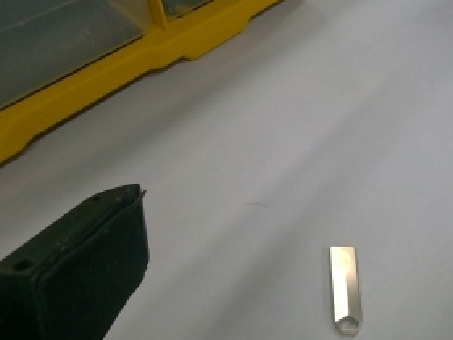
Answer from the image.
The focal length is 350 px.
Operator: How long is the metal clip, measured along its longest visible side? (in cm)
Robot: Physically, the metal clip is about 3.8 cm in length.
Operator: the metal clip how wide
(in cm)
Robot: The breadth of the metal clip is about 1.2 cm.
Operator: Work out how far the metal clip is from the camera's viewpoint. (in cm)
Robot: The metal clip lies at roughly 15.5 cm from the camera.
